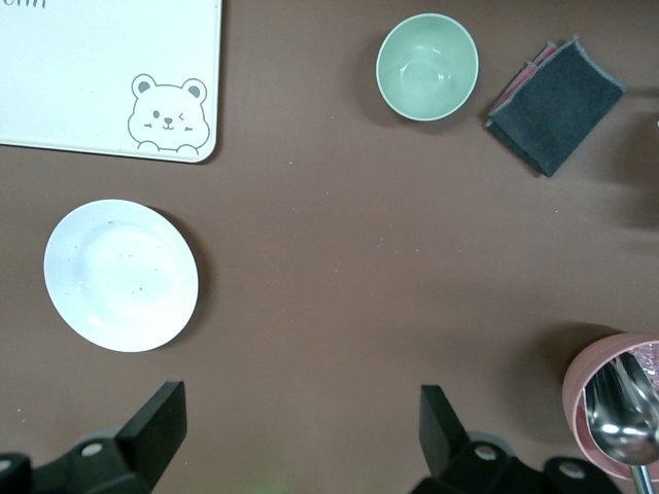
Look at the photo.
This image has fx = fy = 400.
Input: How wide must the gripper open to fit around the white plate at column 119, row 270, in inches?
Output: Best guess: 8.9 in.
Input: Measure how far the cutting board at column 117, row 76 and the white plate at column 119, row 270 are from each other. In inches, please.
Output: The distance is about 10.8 in.
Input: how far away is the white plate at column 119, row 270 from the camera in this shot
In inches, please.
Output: The camera is 23.4 in from the white plate at column 119, row 270.
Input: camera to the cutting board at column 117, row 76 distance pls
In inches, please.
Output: Close to 21.3 in.
